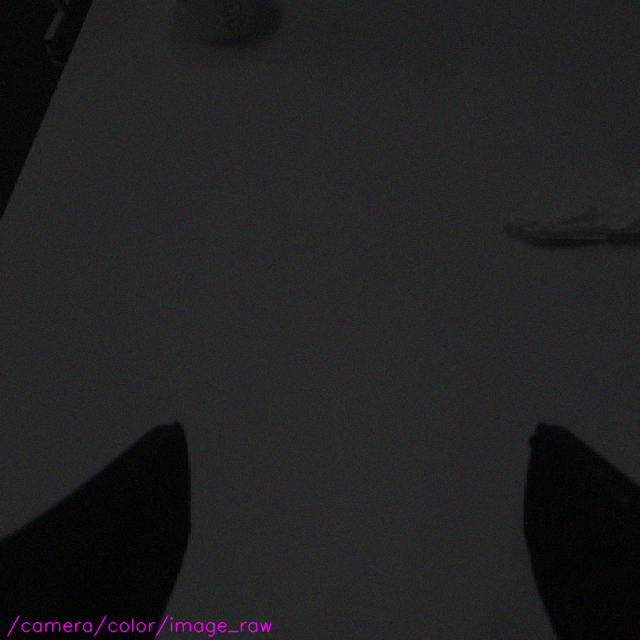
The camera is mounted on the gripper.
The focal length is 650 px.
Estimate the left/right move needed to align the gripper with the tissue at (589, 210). 14.9 centimeters to the right.
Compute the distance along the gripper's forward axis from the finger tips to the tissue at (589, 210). 30.4 centimeters.
